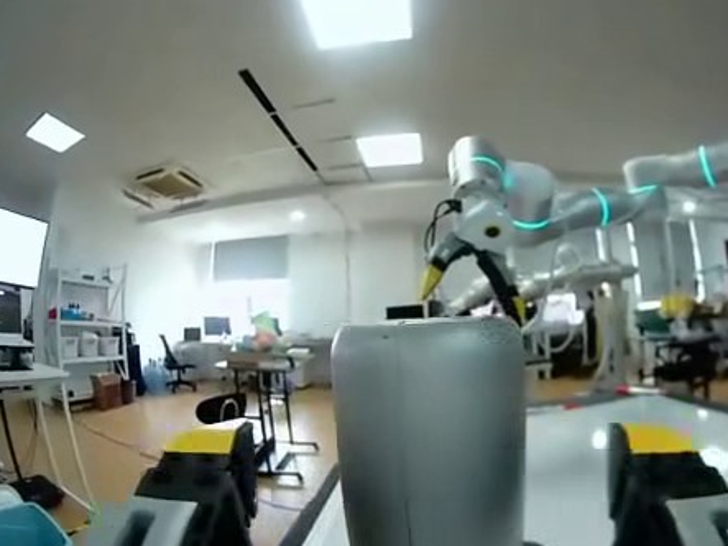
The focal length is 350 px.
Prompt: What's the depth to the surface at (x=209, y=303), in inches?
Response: 205.6

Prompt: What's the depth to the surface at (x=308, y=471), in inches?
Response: 82.8

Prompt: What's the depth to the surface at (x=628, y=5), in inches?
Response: 44.2

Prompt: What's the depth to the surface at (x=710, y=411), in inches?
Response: 12.6

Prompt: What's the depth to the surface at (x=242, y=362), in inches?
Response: 78.2

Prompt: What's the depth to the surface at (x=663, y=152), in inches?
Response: 103.6

